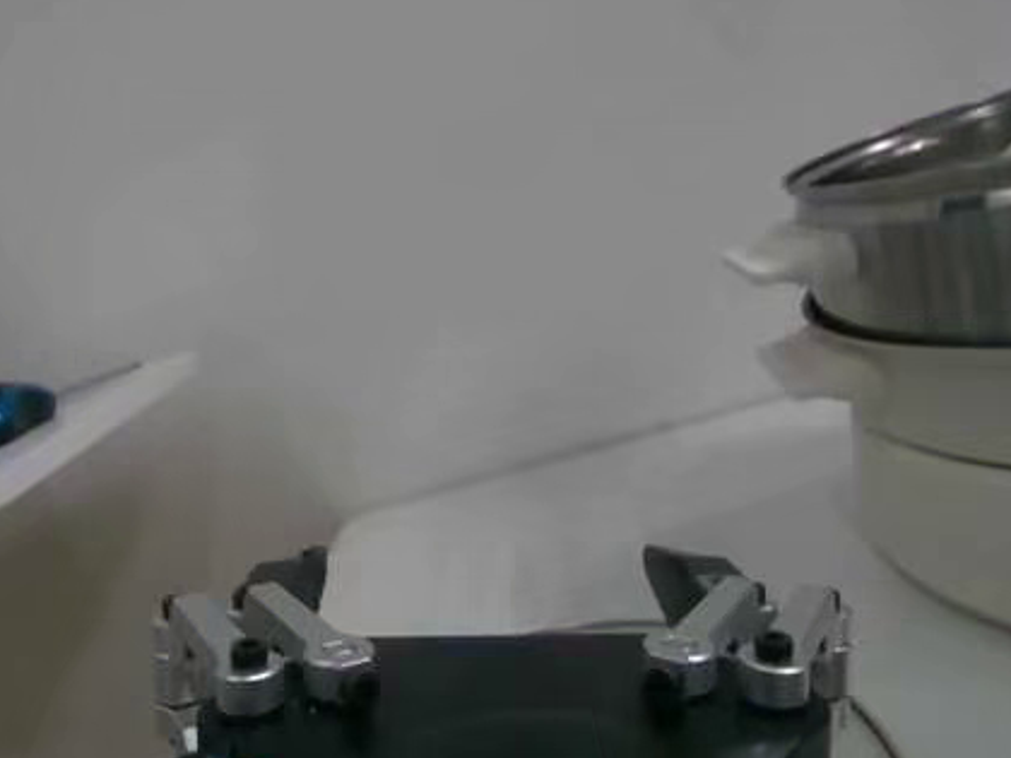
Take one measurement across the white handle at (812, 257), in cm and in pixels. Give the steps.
Actual size ≈ 5.9 cm
Endpoints: (738, 250), (855, 261)
Size in pixels = √((855 − 738)² + (261 − 250)²) = 118 px
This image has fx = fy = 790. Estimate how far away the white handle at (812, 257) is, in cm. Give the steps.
Distance from the camera = focal length × actual size ÷ size in pixels = 790 × 5.9 ÷ 118 = 39.5 cm
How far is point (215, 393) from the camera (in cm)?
76.4
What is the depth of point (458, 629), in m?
0.515
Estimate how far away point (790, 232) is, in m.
0.393
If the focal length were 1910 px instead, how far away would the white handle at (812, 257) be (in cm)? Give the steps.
Distance from the camera = focal length × actual size ÷ size in pixels = 1910 × 5.9 ÷ 118 = 95.5 cm
